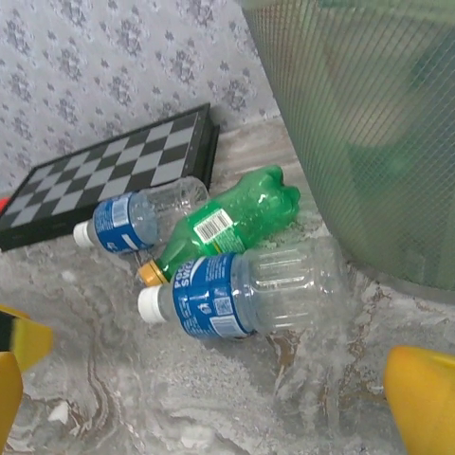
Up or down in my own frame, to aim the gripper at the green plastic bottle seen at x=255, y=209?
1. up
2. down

2

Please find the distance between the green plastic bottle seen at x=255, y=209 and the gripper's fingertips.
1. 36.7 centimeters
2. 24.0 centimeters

2

